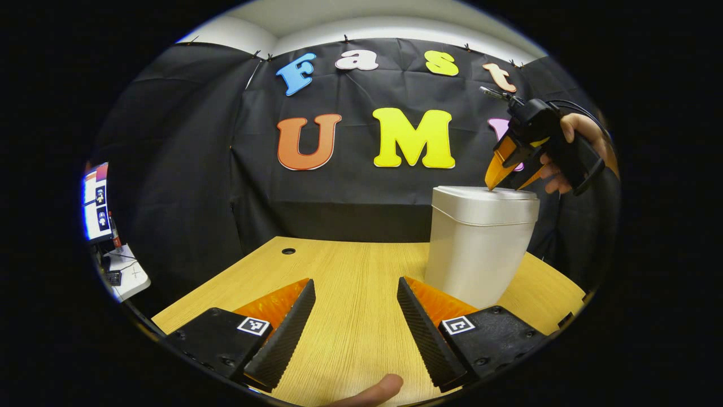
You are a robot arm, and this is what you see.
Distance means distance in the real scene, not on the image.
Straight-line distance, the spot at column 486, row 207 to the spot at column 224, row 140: 100.1 cm.
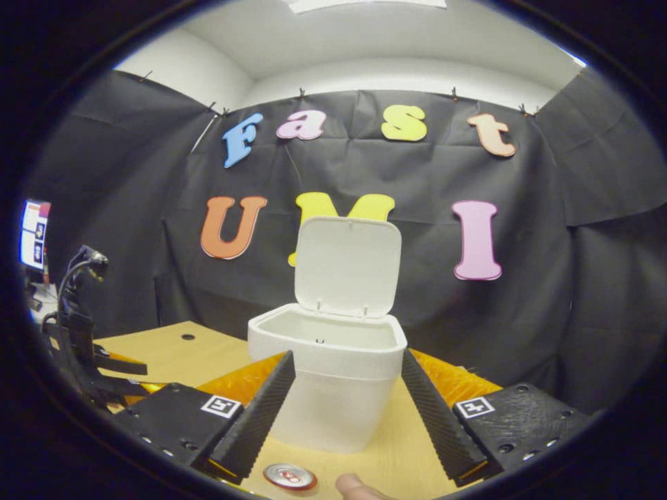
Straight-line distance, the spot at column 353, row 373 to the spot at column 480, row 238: 61.3 cm.
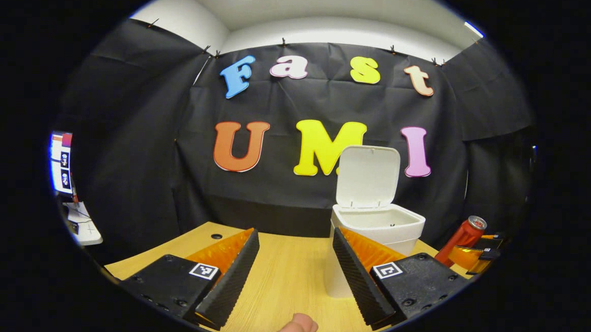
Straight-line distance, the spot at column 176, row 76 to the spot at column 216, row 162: 66.5 cm.
